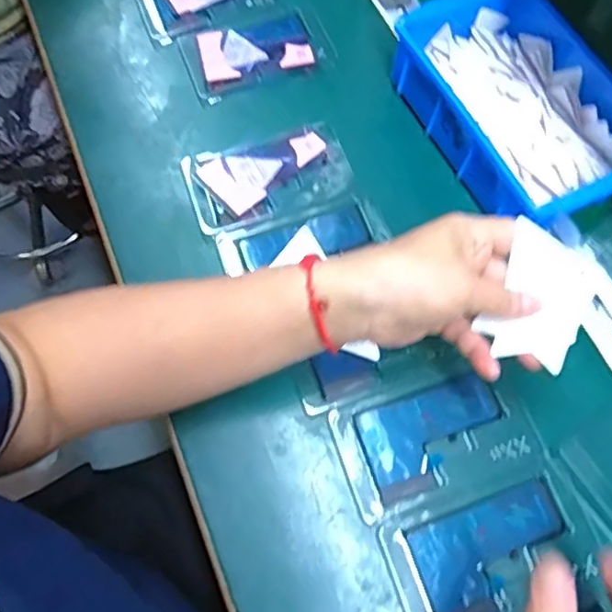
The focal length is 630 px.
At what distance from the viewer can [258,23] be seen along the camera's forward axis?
54.9cm

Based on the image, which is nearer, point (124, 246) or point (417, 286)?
point (417, 286)

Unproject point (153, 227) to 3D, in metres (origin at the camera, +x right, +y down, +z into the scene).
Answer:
(-0.117, -0.061, 0.483)

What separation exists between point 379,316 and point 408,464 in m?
0.123

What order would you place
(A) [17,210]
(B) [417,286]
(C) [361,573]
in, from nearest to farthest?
(B) [417,286]
(C) [361,573]
(A) [17,210]

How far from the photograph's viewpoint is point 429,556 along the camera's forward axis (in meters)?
0.405

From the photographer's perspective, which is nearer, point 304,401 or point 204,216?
point 304,401

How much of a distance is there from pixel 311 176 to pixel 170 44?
0.613 ft

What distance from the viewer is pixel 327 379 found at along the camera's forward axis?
1.449ft

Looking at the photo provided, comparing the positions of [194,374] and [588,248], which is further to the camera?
[588,248]

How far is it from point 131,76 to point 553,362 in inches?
16.31

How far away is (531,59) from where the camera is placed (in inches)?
20.16

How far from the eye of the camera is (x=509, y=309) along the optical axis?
0.361 m

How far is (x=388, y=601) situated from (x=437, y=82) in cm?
36.2

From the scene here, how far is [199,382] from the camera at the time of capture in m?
0.381

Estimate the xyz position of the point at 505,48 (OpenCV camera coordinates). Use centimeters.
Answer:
(17.0, -21.9, 51.5)

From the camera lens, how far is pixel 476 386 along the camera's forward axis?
439 millimetres

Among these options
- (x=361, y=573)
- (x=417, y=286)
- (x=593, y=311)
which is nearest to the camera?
(x=417, y=286)

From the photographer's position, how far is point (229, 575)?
406mm

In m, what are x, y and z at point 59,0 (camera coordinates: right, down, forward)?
(-0.242, -0.299, 0.596)

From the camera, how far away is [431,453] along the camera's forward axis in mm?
425

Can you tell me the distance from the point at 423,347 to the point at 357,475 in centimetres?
9.8

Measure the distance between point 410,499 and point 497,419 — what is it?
79 millimetres
